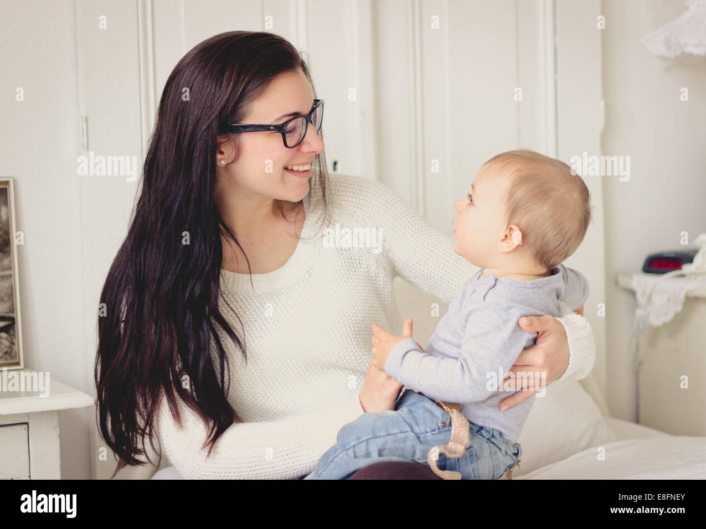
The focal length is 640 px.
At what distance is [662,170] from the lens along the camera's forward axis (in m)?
2.23

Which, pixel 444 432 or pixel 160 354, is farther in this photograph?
pixel 160 354

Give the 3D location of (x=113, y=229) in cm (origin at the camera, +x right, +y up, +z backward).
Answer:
(-64, 9, -171)

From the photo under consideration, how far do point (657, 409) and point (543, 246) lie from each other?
1414mm

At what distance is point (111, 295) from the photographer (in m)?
1.29

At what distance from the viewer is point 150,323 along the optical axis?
1.26 metres

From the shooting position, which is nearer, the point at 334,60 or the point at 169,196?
the point at 169,196

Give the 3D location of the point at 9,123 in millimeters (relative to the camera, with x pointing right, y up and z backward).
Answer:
(-873, 359, -1617)

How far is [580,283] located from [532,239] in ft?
1.02

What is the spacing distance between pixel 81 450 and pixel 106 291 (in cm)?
66

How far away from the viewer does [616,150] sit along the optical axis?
219 cm

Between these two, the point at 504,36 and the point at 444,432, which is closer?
the point at 444,432

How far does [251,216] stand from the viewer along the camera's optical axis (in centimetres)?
137

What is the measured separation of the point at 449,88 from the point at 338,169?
461 millimetres

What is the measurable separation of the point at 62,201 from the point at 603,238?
5.48ft

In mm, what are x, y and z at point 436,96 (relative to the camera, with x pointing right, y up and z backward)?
(267, 537, -2025)

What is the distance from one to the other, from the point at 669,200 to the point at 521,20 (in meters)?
0.82

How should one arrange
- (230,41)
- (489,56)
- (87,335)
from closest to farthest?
(230,41)
(87,335)
(489,56)

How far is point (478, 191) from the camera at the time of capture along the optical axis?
1.04m

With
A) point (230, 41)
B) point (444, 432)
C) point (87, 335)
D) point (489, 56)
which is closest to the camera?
point (444, 432)

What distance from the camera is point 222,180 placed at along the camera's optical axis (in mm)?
1313

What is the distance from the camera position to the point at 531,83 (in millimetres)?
2110

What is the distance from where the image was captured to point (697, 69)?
7.35 feet
